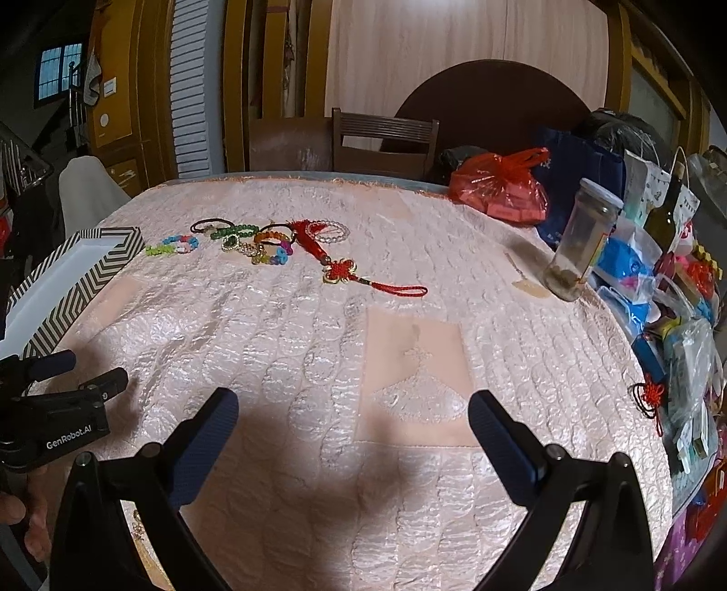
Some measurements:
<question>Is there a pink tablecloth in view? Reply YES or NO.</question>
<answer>YES</answer>
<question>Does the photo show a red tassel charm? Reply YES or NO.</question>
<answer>YES</answer>
